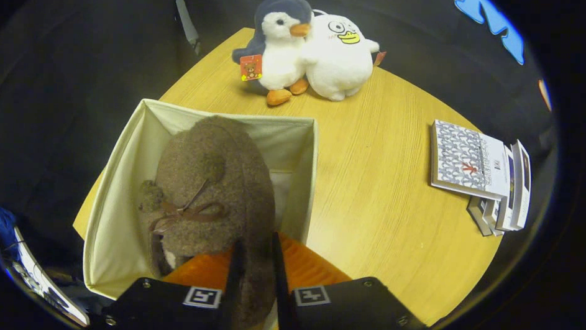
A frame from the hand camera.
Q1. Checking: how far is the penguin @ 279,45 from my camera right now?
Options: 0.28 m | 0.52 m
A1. 0.28 m

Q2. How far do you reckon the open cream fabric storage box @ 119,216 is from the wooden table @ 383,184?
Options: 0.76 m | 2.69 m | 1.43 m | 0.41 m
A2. 0.41 m

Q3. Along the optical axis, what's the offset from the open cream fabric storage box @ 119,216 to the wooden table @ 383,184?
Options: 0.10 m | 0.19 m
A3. 0.19 m

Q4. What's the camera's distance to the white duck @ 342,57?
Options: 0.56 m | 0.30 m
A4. 0.30 m

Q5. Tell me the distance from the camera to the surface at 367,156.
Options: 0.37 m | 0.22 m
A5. 0.37 m

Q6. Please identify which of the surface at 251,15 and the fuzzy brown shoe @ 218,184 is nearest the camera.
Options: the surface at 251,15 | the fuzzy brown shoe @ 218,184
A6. the fuzzy brown shoe @ 218,184

